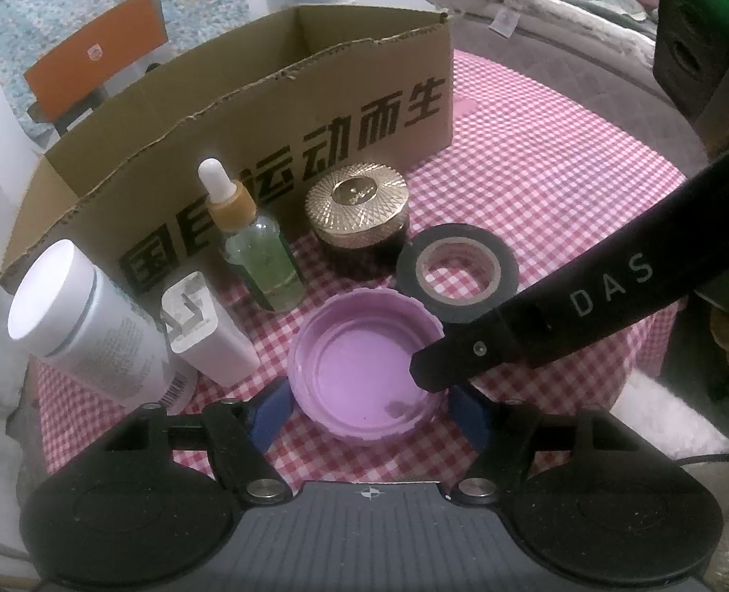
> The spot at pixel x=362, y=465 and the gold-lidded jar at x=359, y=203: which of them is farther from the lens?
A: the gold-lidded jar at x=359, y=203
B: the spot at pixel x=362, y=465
A
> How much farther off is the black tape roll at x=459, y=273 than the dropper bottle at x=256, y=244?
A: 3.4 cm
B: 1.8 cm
A
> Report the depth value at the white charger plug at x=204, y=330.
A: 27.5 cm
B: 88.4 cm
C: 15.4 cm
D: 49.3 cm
C
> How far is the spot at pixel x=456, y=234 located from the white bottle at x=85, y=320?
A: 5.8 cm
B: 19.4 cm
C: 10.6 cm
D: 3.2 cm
B
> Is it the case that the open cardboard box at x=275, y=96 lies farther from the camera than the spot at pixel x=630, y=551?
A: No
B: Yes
B
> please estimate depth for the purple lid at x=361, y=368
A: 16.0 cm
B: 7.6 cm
A
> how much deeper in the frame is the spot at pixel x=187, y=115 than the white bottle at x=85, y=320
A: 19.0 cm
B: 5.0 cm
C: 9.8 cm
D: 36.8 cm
A
